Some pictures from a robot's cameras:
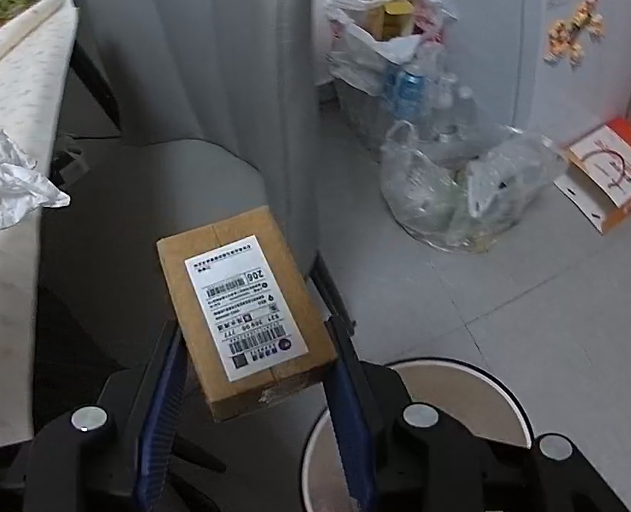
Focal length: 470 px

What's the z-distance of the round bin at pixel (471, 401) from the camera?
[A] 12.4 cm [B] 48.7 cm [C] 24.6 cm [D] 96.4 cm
B
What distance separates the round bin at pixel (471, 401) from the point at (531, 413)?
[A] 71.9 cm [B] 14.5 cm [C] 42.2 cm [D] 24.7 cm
C
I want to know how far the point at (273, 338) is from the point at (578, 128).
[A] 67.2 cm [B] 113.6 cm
B
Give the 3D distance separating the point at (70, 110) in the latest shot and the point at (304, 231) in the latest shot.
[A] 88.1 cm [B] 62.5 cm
A
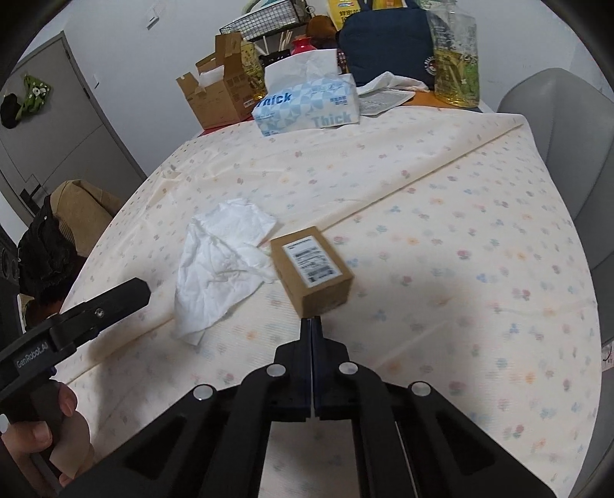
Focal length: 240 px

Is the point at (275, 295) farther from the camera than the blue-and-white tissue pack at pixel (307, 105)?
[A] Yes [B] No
B
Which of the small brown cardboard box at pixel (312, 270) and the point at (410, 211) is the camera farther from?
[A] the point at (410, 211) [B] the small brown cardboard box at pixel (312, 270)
A
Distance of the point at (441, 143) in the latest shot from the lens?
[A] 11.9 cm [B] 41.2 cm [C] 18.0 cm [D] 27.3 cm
C
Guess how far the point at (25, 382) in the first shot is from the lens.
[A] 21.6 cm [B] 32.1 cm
A
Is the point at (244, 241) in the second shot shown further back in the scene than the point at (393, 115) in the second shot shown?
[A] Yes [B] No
B
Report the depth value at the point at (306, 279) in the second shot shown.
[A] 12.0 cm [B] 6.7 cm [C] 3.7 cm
A
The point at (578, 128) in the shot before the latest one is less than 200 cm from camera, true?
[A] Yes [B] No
A
